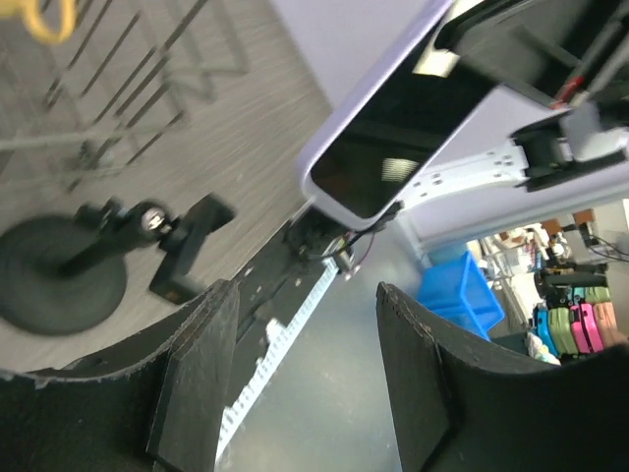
**Question:** Could you check if the surface at x=317, y=237 is closer to the camera than 100 centimeters? Answer yes or no.
**Answer:** Yes.

**Question:** which is nearer, the surface at x=24, y=302 or the surface at x=106, y=156
**Answer:** The nearer to the camera, of the surface at x=24, y=302 and the surface at x=106, y=156, is the surface at x=24, y=302.

**Question:** Checking: how far is the surface at x=447, y=28 from my camera right now in centimetres?
**Answer:** From the viewpoint of this photo, the surface at x=447, y=28 is 17.2 centimeters away.

**Question:** How far does the surface at x=488, y=173 lie from the point of view of this shot in centimetres?
**Answer:** The depth of the surface at x=488, y=173 is 55.1 centimeters.

**Question:** Pick the farther one: the surface at x=24, y=35 or the surface at x=546, y=24.
**Answer:** Seen from the camera, of the surface at x=24, y=35 and the surface at x=546, y=24 the further one is the surface at x=24, y=35.

**Question:** How far is the surface at x=106, y=156 from the surface at x=546, y=24 in centimetres?
**Answer:** The actual distance between the surface at x=106, y=156 and the surface at x=546, y=24 is close to 41.1 centimeters.

**Question:** Tell me how far it is between the surface at x=488, y=173 and the surface at x=24, y=302. (Unit: centimetres)
**Answer:** The Euclidean distance from the surface at x=488, y=173 to the surface at x=24, y=302 measures 56.2 centimeters.

